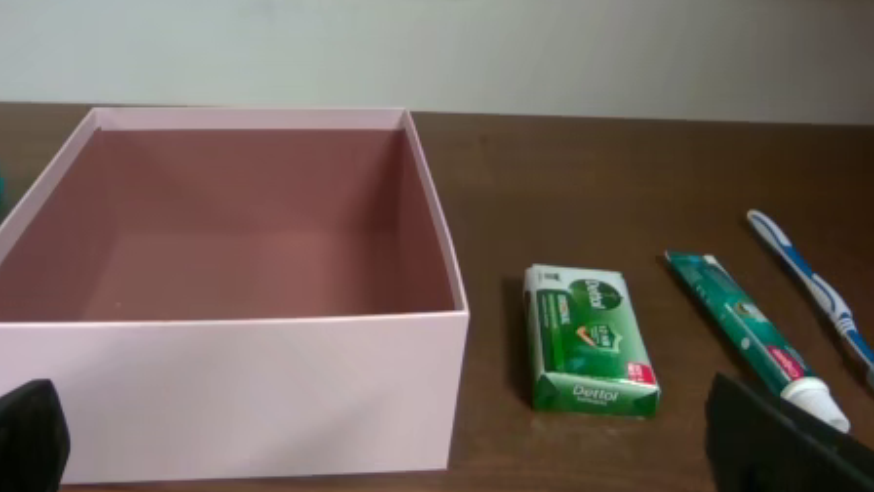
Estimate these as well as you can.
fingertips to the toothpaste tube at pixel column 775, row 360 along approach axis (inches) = 7.1
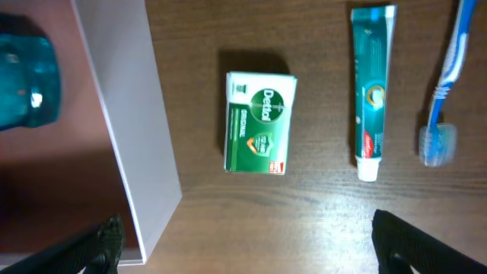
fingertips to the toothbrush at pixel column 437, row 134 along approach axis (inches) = 4.9
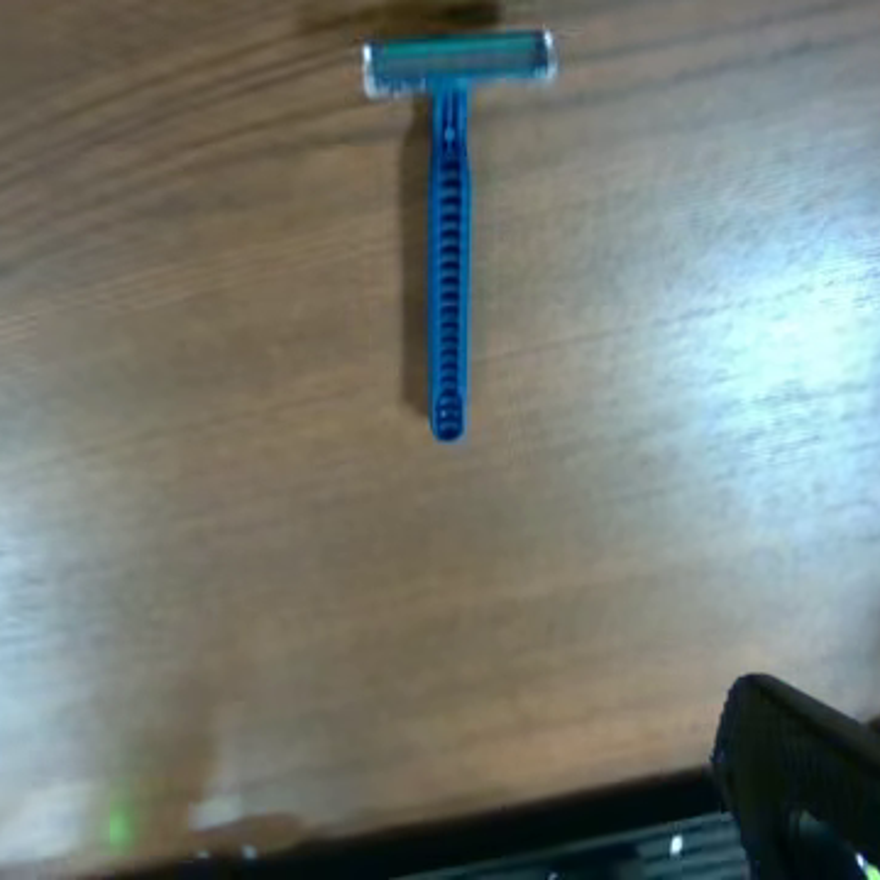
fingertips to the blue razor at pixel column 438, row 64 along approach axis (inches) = 5.0
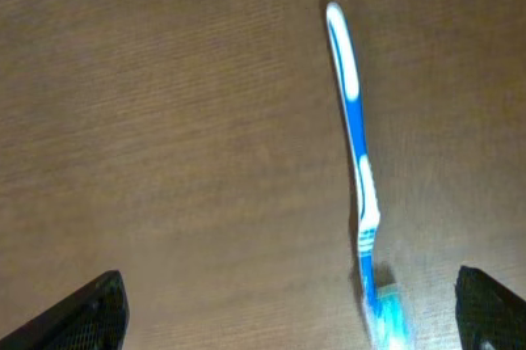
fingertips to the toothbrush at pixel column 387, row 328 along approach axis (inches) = 3.5
